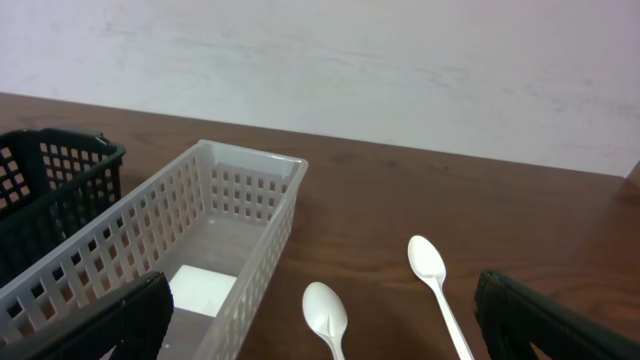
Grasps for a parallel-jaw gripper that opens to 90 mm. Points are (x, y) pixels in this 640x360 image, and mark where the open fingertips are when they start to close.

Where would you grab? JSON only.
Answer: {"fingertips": [[394, 270], [460, 272]]}

